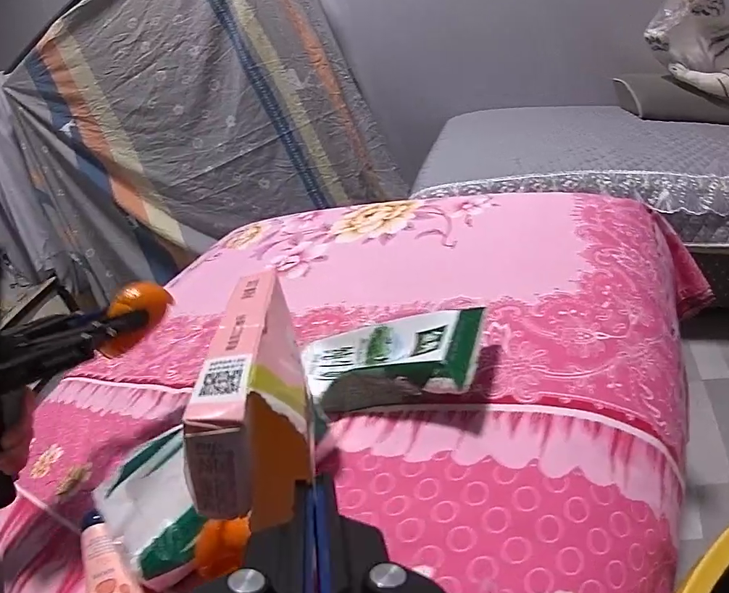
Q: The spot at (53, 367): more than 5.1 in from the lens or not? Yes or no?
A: Yes.
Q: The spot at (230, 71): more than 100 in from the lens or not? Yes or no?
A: No.
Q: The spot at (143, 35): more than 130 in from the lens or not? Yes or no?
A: No.
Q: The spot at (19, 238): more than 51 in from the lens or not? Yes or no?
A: Yes.
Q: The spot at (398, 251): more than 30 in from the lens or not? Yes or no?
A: No.
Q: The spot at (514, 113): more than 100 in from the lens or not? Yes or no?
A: No.
